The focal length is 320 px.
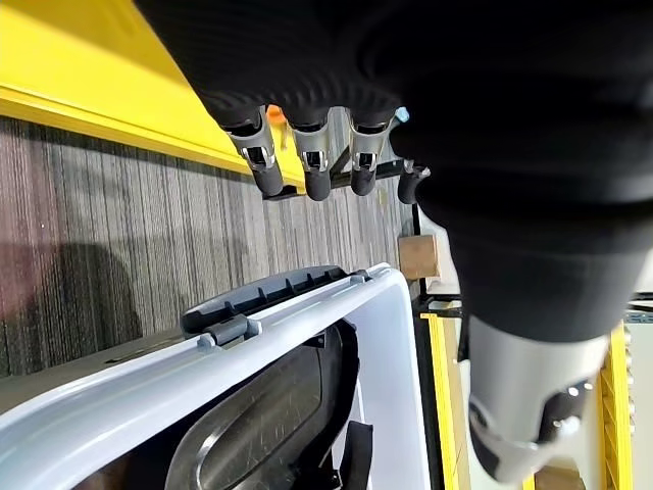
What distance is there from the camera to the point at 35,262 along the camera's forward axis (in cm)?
40.5

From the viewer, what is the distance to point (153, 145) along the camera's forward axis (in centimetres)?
41.7

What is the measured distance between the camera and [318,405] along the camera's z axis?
1.036 ft

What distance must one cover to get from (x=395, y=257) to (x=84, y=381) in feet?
4.548

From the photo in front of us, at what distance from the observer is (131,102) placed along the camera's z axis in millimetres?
379

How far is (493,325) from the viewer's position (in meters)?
0.068

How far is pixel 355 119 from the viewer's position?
0.131 metres

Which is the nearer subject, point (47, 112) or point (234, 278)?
point (47, 112)

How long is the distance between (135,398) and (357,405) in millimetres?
343

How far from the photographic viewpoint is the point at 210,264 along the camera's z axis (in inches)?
24.52

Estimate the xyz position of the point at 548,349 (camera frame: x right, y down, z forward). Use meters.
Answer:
(0.042, 0.017, 0.063)

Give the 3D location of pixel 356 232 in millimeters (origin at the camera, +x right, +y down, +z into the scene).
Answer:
(83, -112, 1149)

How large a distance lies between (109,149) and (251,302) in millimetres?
448

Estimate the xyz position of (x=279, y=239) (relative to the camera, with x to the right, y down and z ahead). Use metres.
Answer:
(-0.137, -0.060, 0.797)

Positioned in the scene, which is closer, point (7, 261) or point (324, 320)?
point (324, 320)

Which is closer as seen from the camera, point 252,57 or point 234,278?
point 252,57

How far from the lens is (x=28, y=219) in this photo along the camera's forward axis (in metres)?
0.400

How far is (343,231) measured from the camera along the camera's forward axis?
106.9 centimetres

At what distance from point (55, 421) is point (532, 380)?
5.23 inches

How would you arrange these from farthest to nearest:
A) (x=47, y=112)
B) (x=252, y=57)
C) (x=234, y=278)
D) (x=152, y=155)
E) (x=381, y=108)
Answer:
(x=234, y=278)
(x=152, y=155)
(x=47, y=112)
(x=381, y=108)
(x=252, y=57)

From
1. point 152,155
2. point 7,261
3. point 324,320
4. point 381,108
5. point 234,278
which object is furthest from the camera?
point 234,278

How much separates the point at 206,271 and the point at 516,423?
61.3 centimetres

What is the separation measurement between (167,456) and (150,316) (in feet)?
1.343
